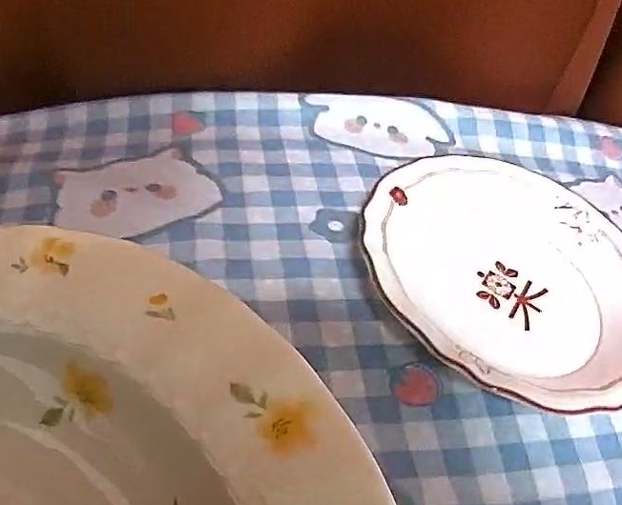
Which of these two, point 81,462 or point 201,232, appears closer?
point 81,462

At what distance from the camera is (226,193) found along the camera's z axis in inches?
13.73

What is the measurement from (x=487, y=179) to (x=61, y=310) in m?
0.287

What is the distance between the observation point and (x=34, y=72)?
378mm

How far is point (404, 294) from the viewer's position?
0.872 feet

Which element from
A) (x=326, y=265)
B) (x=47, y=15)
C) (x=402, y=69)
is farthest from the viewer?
(x=402, y=69)

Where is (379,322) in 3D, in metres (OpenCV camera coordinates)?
(0.034, 0.034, 0.292)

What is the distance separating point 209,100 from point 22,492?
333 millimetres

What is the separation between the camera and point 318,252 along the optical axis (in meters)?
0.322

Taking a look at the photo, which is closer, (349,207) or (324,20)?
(349,207)

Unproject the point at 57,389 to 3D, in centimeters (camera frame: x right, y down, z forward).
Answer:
(-5.4, 2.8, 11.6)

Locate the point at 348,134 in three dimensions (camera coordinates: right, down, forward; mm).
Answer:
(27, -84, 409)

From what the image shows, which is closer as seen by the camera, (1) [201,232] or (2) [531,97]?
(1) [201,232]

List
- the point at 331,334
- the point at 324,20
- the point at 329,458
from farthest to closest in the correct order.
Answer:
the point at 324,20
the point at 331,334
the point at 329,458

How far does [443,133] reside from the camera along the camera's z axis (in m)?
0.428

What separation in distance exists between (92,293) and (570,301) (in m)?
0.278

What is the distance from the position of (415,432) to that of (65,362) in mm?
178

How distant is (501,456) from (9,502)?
21.0 centimetres

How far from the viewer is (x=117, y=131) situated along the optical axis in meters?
0.385

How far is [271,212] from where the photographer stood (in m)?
0.341

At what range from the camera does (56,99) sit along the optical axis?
15.77 inches

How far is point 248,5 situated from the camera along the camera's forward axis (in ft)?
1.246

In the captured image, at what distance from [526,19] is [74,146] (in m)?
0.332
